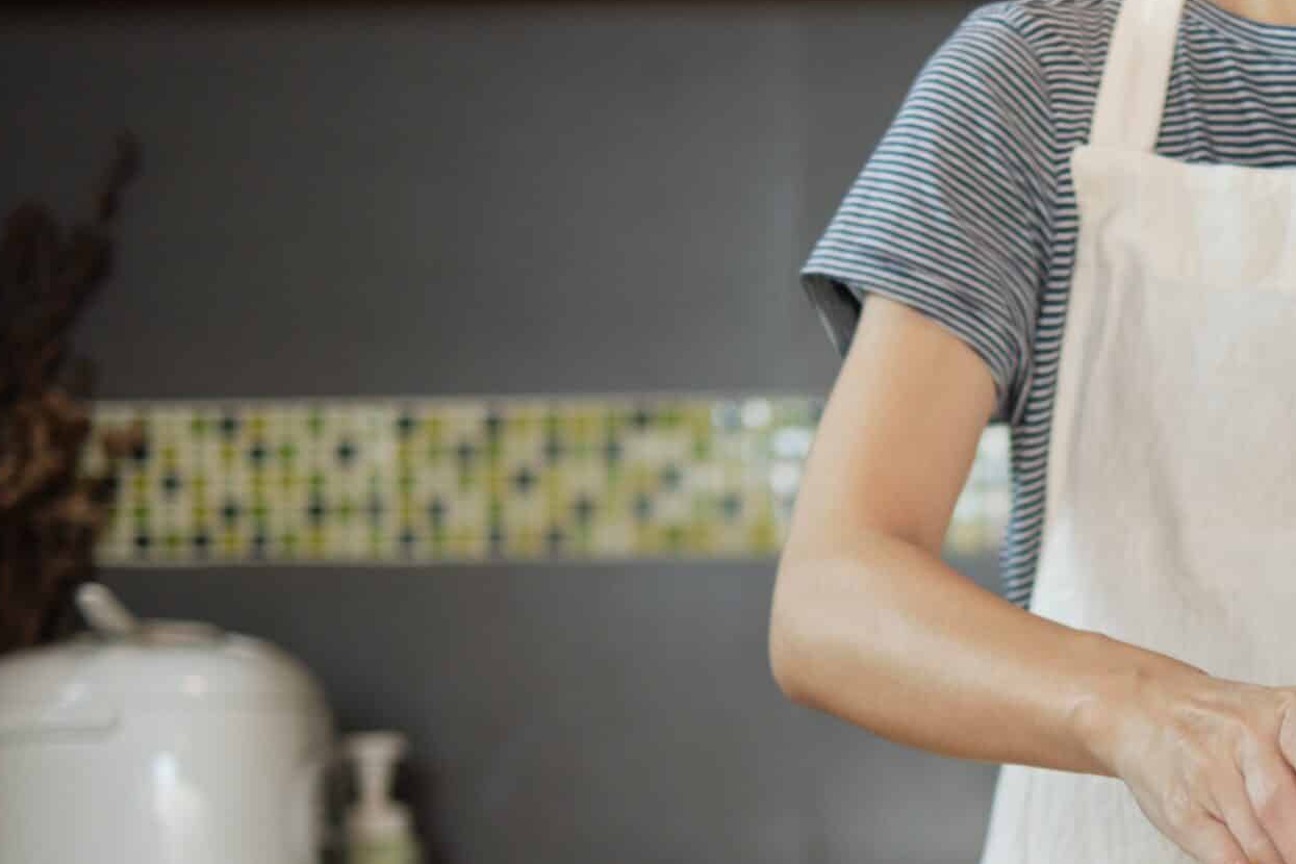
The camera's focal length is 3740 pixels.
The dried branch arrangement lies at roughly 2.74 m from the camera.
